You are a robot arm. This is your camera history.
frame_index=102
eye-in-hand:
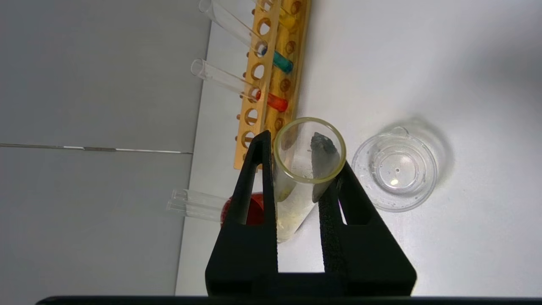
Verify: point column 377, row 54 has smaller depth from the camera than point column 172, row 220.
yes
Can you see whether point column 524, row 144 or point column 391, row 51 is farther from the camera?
Point column 391, row 51 is the farther one.
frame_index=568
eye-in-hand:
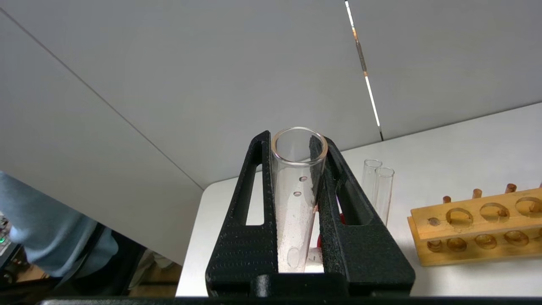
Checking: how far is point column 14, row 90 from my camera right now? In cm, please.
I'd estimate 47.4 cm.
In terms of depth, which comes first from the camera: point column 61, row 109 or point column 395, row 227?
Going with point column 395, row 227.
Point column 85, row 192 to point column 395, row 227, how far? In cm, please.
Estimated: 75.3 cm.
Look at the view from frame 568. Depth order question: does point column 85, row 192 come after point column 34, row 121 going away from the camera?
yes
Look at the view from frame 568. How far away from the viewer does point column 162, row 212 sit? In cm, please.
Approximately 77.3 cm.
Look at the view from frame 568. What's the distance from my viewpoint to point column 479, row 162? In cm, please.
Maybe 38.4 cm.
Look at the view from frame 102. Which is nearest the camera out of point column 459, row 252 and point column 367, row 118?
point column 459, row 252
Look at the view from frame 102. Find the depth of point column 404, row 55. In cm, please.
33.3 cm, roughly.
